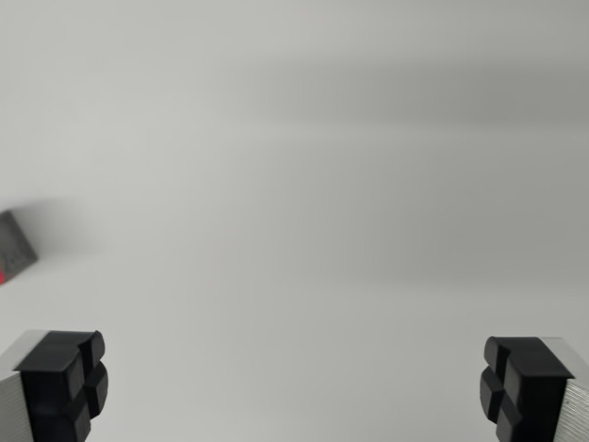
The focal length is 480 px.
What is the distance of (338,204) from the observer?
17.32 inches

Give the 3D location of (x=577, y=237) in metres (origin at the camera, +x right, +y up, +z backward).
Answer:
(0.267, -0.016, -0.448)

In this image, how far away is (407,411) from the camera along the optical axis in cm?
49.8

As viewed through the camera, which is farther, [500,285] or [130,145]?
[500,285]

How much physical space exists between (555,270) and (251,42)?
35.3 centimetres

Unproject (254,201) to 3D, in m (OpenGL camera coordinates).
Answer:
(-0.036, 0.018, -0.439)

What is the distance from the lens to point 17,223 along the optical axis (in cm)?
43.2

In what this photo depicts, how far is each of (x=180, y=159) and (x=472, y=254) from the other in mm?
286

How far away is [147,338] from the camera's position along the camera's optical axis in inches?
18.70

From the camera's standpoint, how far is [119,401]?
49.3 cm

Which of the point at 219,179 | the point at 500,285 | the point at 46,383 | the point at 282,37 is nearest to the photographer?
the point at 46,383

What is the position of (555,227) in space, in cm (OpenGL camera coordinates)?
(24.5, -0.6, -44.6)

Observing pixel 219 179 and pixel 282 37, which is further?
pixel 219 179

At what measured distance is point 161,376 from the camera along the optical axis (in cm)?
48.6

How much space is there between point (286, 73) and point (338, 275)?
0.192m

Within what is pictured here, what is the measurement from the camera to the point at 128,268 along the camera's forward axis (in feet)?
1.496

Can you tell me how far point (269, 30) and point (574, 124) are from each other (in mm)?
279

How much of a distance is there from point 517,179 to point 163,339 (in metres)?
0.370

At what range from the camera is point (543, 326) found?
1.550 ft

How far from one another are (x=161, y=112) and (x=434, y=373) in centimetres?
36.6

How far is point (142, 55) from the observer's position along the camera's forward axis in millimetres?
406

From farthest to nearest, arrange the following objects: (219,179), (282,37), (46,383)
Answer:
1. (219,179)
2. (282,37)
3. (46,383)

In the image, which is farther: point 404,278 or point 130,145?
point 404,278
